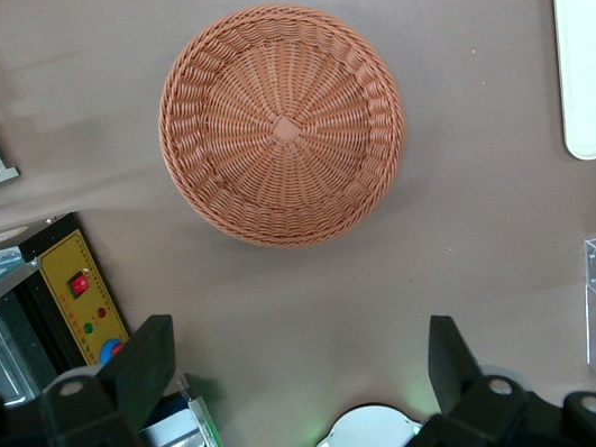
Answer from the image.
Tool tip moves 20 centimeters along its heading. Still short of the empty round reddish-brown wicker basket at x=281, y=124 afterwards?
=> yes
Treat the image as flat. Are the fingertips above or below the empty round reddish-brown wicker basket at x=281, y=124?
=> The fingertips appear below the empty round reddish-brown wicker basket at x=281, y=124 in the image.
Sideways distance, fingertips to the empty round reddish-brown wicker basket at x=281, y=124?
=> My estimate is 0.057 meters left.
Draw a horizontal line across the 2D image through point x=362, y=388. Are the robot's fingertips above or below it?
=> In the 2D image, the robot's fingertips are above point x=362, y=388.
